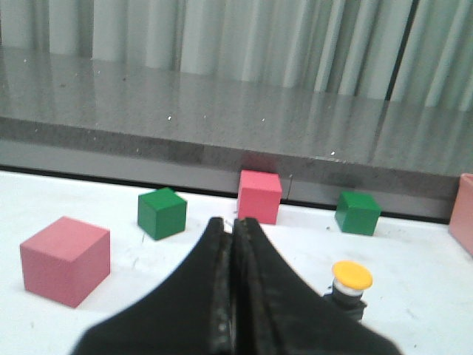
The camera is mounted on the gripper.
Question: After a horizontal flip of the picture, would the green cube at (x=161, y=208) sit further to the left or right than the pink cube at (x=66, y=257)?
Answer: Left.

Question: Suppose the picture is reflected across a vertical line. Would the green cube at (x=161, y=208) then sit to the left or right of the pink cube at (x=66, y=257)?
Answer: Left.

